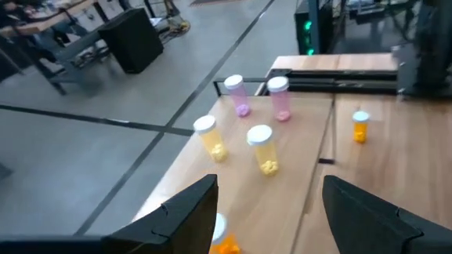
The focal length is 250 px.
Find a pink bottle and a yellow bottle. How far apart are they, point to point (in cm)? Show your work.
Pink bottle: pixel (233, 82), depth ≈ 36.2 cm
Yellow bottle: pixel (361, 116), depth ≈ 45.2 cm
Difference in the image plane ≈ 22.5 cm
Depth difference = 45.2 - 36.2 = 9.0 cm
Straight-line distance = sqrt(difference in the image plane^2 + depth difference^2) = sqrt(22.5^2 + 9.0^2) = 24.2 cm
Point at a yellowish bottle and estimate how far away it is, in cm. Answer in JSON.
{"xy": [260, 133], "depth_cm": 27.0}
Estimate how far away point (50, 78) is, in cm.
303.8
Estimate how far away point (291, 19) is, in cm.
302.9
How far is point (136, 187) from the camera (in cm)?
171.1
